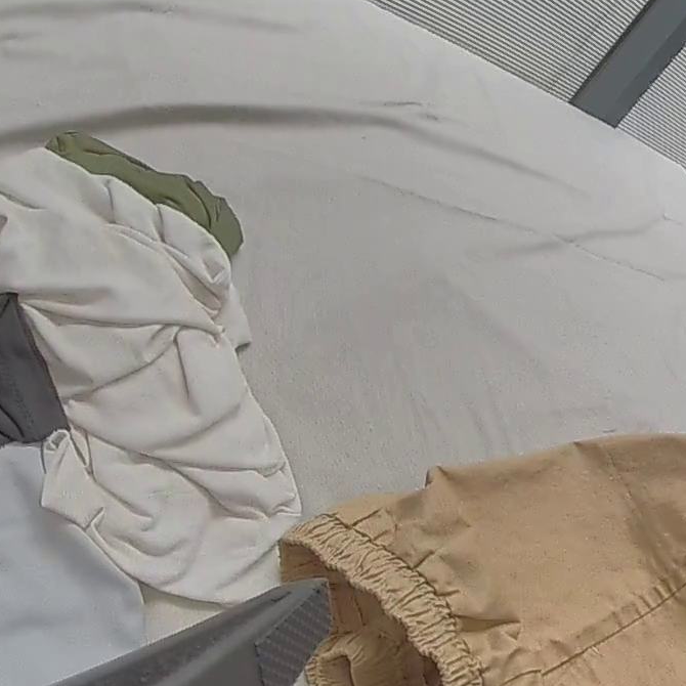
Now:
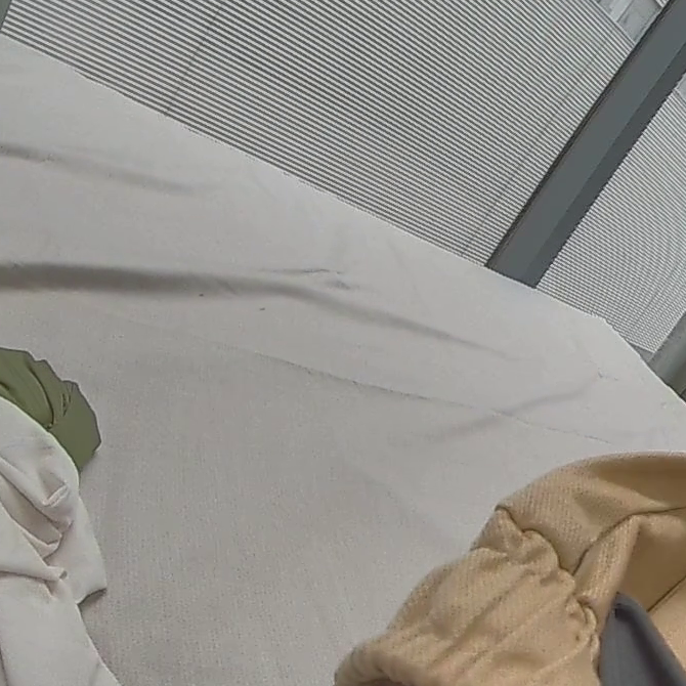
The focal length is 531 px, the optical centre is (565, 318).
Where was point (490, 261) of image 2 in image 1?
[579, 92]
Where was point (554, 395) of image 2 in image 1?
[614, 230]
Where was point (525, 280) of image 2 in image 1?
[609, 117]
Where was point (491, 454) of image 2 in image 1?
[548, 272]
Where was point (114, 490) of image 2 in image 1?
[253, 276]
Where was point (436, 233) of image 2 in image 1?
[525, 65]
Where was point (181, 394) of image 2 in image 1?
[300, 206]
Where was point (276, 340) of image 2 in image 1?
[375, 164]
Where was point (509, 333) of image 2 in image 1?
[582, 169]
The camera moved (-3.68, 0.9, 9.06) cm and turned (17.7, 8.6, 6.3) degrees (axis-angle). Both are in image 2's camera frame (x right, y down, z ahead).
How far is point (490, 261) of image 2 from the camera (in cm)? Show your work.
In image 1: (579, 92)
Lens distortion: too large to triangulate
Depth by eye ≈ 159.0 cm
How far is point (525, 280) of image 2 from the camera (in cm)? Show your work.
In image 1: (609, 117)
Lens distortion: too large to triangulate
Depth by eye ≈ 149.9 cm
